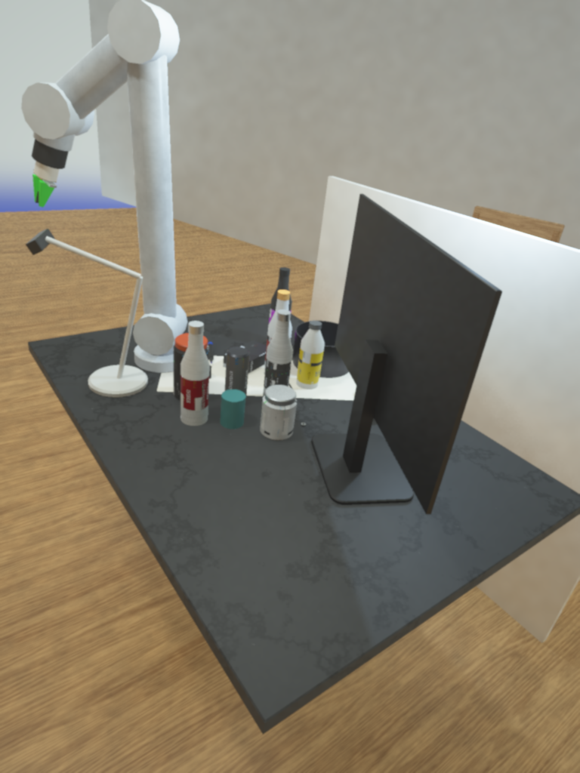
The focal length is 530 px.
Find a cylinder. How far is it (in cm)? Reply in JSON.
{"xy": [232, 408], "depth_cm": 114.4}
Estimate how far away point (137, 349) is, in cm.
137.5
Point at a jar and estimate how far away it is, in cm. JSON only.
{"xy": [278, 412], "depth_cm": 110.9}
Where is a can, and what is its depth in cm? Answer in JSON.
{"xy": [237, 369], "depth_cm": 120.2}
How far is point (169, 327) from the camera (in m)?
1.291
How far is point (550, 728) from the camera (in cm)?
127.7
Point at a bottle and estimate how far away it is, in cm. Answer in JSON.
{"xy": [310, 357], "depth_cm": 131.2}
